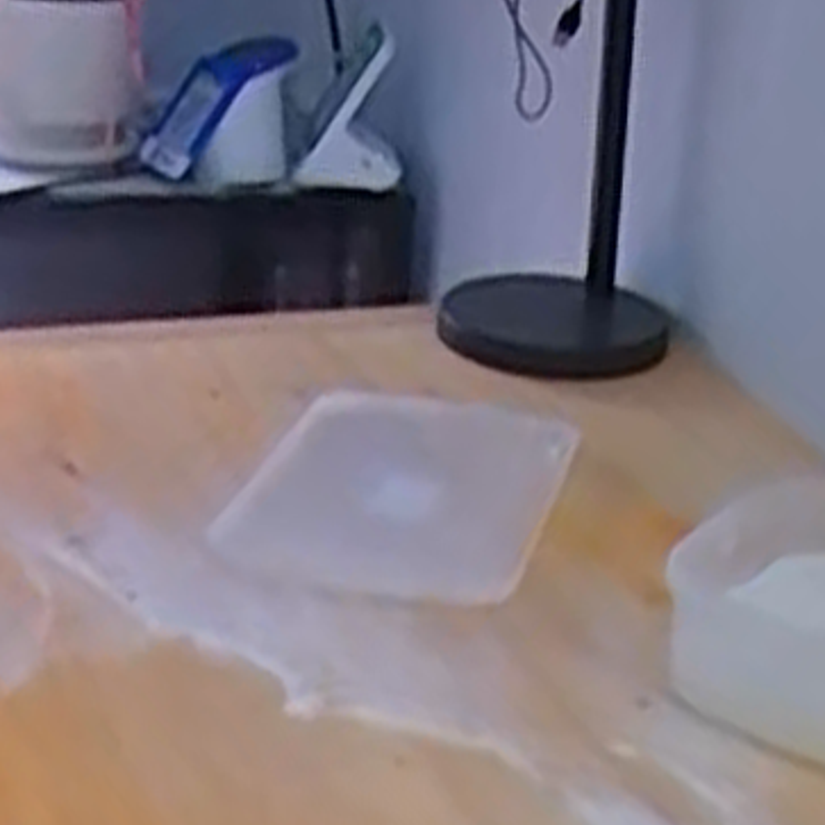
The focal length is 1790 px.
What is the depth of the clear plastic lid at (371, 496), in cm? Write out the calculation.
Edges: (208, 540), (578, 436)
True size ≈ 21.6 cm
Size in pixels = sqrt((578 - 208)^2 + (540 - 436)^2) = 384 px
Depth = focal length * true size / size in pixels = 1790 * 21.6 / 384 = 100.7 cm
